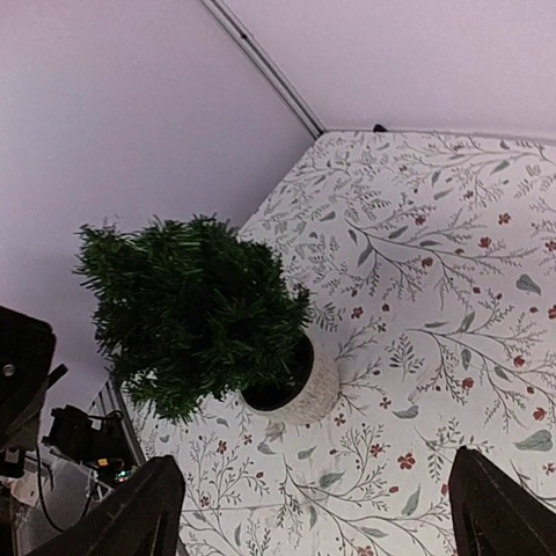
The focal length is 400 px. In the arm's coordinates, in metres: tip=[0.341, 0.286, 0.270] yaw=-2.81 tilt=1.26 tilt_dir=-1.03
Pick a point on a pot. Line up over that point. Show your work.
Pot: pixel (305, 402)
Spot straight below the gripper: (497, 523)
Error right in the image ≈ -0.150 m
Error up in the image ≈ 0.147 m
Image right, in the arm's axes = (cos(yaw), sin(yaw)) = (cos(-2.81), sin(-2.81)) = (-0.946, -0.326)
Image up, in the arm's axes = (-sin(yaw), cos(yaw)) = (0.326, -0.946)
Move = error right * image right + error up * image up = -0.150 * (-0.946, -0.326) + 0.147 * (0.326, -0.946) = (0.190, -0.090) m
New position = tip + move = (0.341, 0.286) + (0.190, -0.090) = (0.531, 0.196) m
Distance to move = sqrt(0.190^2 + (-0.090)^2) = 0.210 m
Lined up before the move (within 0.02 m)? 0.210 >= 0.02, so no
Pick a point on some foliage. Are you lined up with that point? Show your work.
Foliage: pixel (197, 317)
Spot straight below the gripper: (497, 523)
Error right in the image ≈ -0.135 m
Error up in the image ≈ 0.147 m
Image right, in the arm's axes = (cos(yaw), sin(yaw)) = (cos(-2.81), sin(-2.81)) = (-0.946, -0.326)
Image up, in the arm's axes = (-sin(yaw), cos(yaw)) = (0.326, -0.946)
Move = error right * image right + error up * image up = -0.135 * (-0.946, -0.326) + 0.147 * (0.326, -0.946) = (0.176, -0.095) m
New position = tip + move = (0.341, 0.286) + (0.176, -0.095) = (0.517, 0.191) m
Distance to move = sqrt(0.176^2 + (-0.095)^2) = 0.200 m
Lined up (within 0.02 m)? 0.200 >= 0.02, so no
